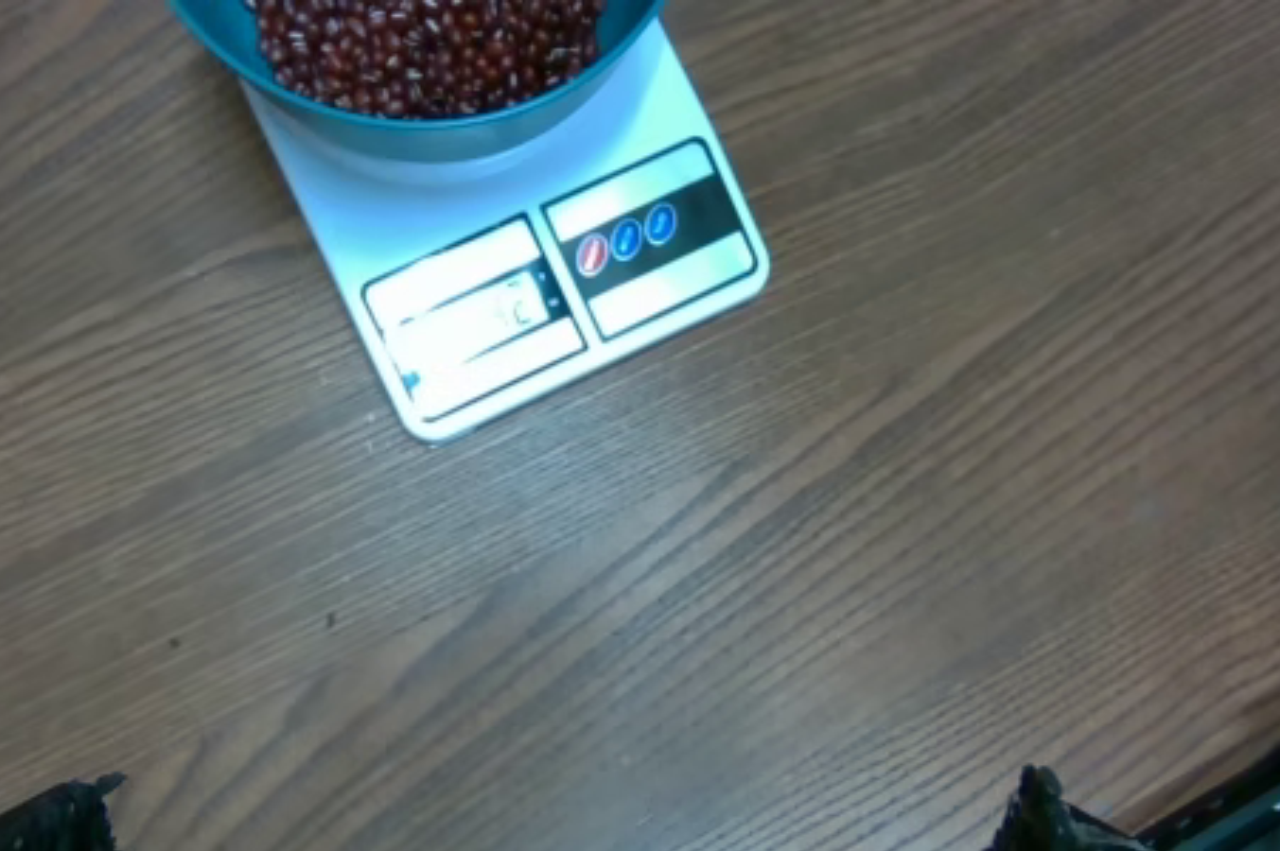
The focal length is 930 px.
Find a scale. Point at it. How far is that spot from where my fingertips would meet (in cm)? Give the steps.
Where the fingertips would meet: at (560, 839), depth ≈ 9.5 cm
Scale: at (526, 259), depth ≈ 34.0 cm
Ahead = object depth − fingertip depth = 34.0 − 9.5 = 24.5 cm
Right of the fingertips ≈ -1.5 cm
Down from the fingertips ≈ -12.7 cm
Distance = √(ahead² + right² + down²) = √(24.5² + (-1.5)² + (-12.7)²) = 27.6 cm
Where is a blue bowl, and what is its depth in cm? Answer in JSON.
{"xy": [469, 137], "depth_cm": 27.7}
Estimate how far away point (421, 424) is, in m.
0.338
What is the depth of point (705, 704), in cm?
35.2
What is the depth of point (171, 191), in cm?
35.3
